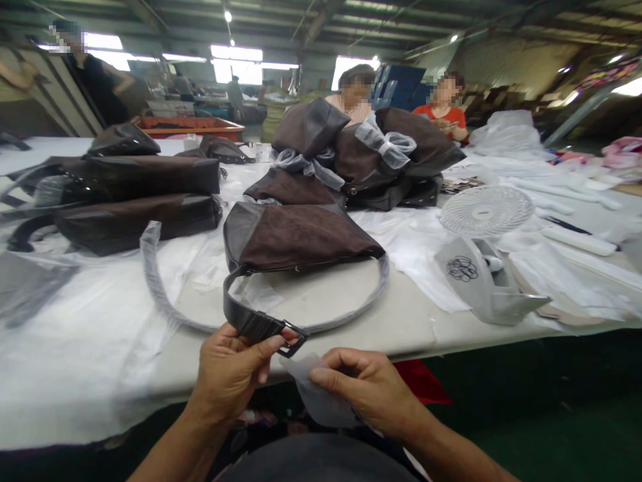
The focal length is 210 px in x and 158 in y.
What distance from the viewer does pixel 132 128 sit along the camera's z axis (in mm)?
584

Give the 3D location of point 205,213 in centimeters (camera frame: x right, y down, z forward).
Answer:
(-28.5, -9.0, 47.9)

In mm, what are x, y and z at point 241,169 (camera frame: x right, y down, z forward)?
(-369, -439, 922)

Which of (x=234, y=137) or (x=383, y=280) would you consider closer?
(x=383, y=280)

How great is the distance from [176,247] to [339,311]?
403 millimetres

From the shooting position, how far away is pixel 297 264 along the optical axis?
0.381 meters

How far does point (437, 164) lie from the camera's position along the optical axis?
2.023 feet

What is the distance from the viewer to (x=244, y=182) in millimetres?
793

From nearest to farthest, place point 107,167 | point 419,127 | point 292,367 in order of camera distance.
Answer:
point 292,367
point 107,167
point 419,127

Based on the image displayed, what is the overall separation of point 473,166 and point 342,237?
33.31 inches

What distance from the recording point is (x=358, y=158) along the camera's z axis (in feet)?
2.029

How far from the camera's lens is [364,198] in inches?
27.29

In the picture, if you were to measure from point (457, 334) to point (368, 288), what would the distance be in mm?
169

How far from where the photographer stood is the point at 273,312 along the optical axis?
0.363 m

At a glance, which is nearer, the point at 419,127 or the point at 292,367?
the point at 292,367

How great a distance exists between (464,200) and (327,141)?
41.5 cm

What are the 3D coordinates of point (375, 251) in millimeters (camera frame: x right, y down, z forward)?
(126, 33, 517)

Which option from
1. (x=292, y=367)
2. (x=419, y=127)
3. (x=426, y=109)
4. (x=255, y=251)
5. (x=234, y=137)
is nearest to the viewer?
(x=292, y=367)

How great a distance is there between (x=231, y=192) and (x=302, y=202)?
0.277m

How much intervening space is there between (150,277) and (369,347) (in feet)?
1.353

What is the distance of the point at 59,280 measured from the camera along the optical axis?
341 mm

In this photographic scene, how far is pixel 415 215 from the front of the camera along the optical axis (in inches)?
29.25
